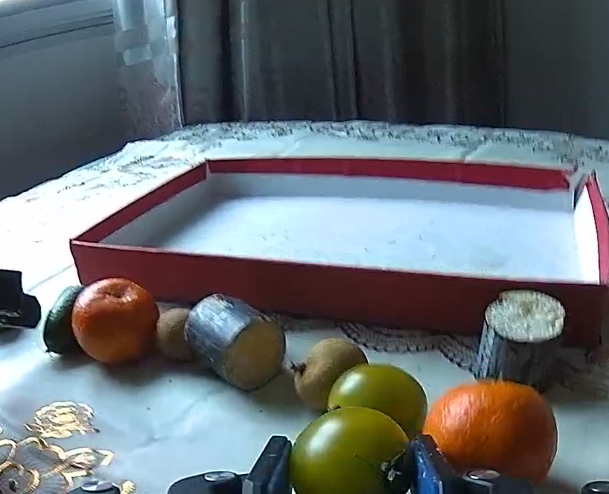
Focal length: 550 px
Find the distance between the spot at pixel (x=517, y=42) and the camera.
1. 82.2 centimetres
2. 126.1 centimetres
2.

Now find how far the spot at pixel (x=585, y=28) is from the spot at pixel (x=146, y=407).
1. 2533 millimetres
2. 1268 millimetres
2.

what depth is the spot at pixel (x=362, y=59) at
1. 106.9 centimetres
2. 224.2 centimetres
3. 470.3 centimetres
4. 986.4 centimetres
1.

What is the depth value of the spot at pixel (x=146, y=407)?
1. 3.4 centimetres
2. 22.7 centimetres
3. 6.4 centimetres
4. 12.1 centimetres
2.

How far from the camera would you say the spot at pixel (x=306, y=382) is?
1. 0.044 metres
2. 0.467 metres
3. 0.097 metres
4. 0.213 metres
4.

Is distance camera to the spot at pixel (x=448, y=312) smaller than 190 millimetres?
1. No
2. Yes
1.

